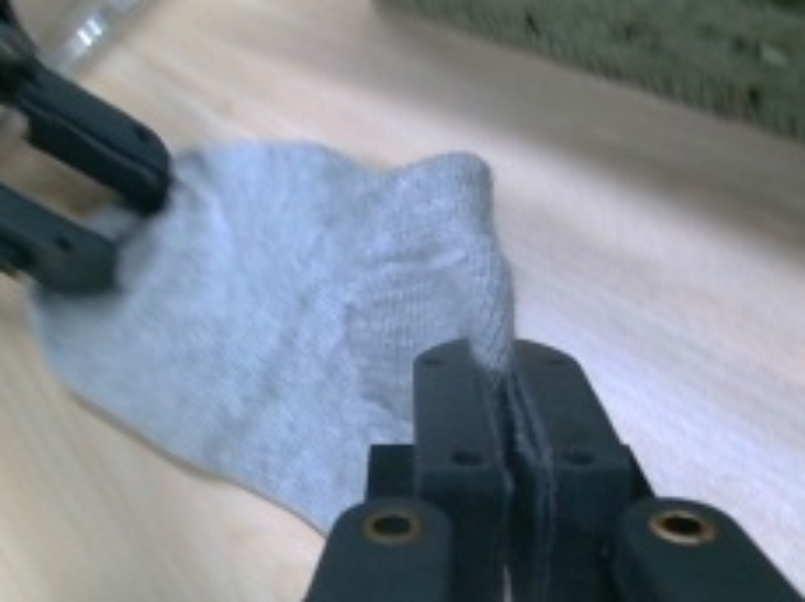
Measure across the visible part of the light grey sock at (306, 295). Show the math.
Actual size ≈ 9.1 cm
Opposite edges: (155, 443), (451, 155)
Apparent size = √((451 - 155)² + (443 - 155)²) = 413 px
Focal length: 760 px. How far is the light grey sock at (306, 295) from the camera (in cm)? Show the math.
Distance from the camera = focal length · actual size / apparent size = 760 · 9.1 / 413 = 16.7 cm
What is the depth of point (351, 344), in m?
0.15
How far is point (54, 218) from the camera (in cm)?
17.5
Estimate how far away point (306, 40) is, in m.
0.22
